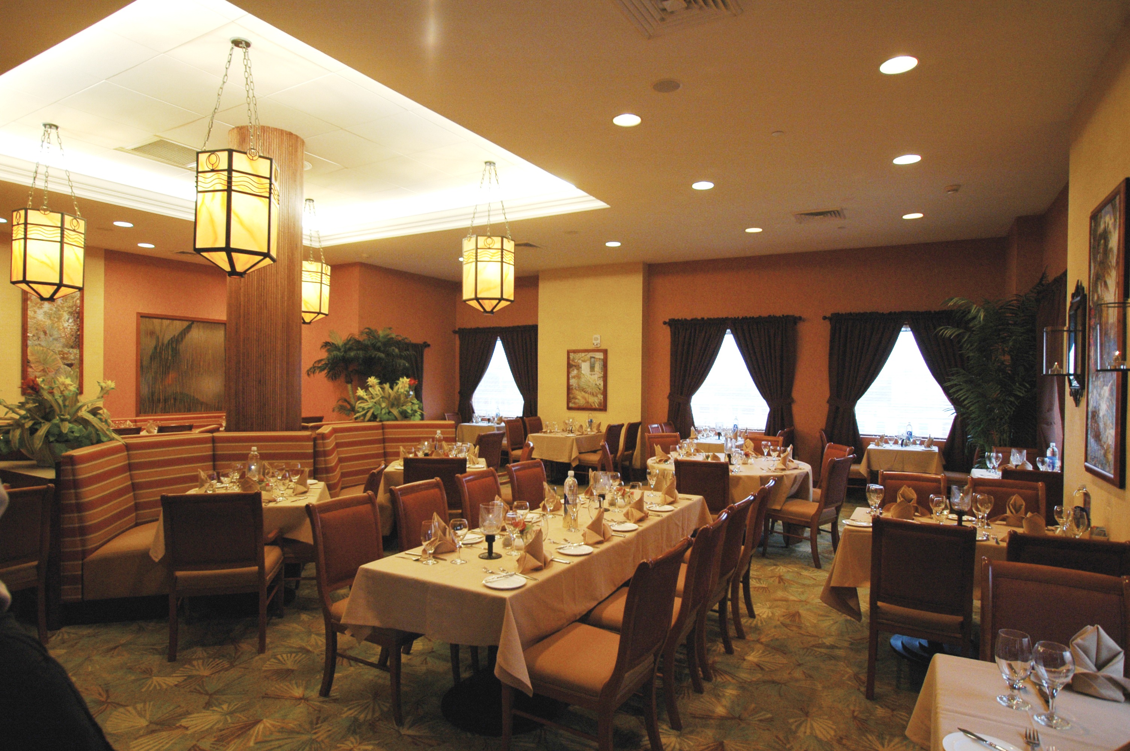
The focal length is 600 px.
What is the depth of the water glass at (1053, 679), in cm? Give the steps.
Endpoints: (1052, 641), (1055, 728)
Real span ≈ 21.6 cm
Apparent span = √((1055 − 1052)² + (728 − 641)²) = 87 px
Depth = focal length × real span ÷ apparent span = 600 × 21.6 ÷ 87 = 149.0 cm
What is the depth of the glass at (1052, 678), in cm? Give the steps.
Endpoints: (1053, 642), (1053, 728)
Real span ≈ 21.4 cm
Apparent span = 728 − 642 = 86 px
Depth = focal length × real span ÷ apparent span = 600 × 21.4 ÷ 86 = 149.3 cm
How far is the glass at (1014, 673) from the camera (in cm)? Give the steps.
Endpoints: (1013, 629), (1013, 709)
Real span ≈ 20.8 cm
Apparent span = 709 − 629 = 80 px
Depth = focal length × real span ÷ apparent span = 600 × 20.8 ÷ 80 = 156.0 cm
